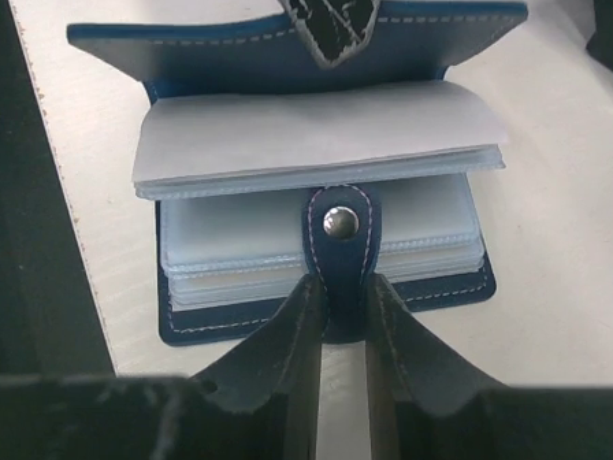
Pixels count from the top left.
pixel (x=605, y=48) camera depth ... 20 cm
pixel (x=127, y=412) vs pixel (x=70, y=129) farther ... pixel (x=70, y=129)
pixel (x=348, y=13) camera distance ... 12 cm
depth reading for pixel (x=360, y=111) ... 15 cm
